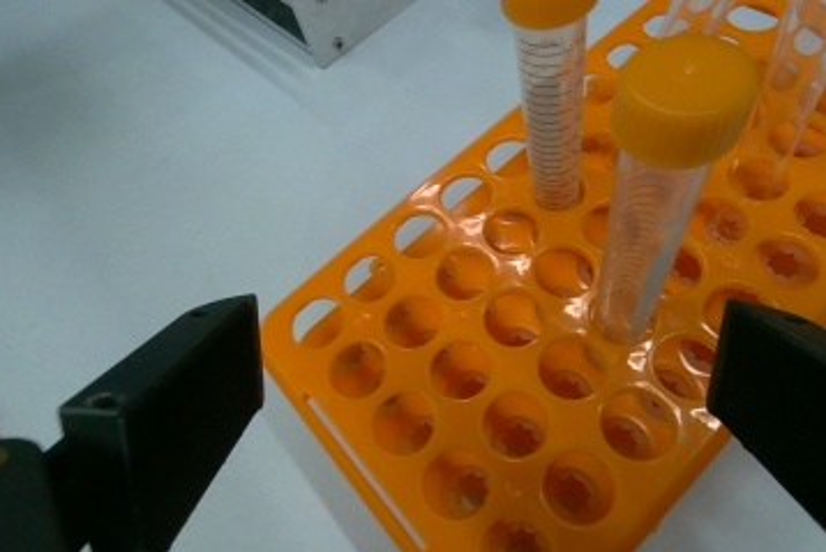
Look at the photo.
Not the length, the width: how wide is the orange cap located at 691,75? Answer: 1.9 cm
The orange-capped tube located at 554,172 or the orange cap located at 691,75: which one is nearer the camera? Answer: the orange cap
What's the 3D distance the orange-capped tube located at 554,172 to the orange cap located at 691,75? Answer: 7.4 cm
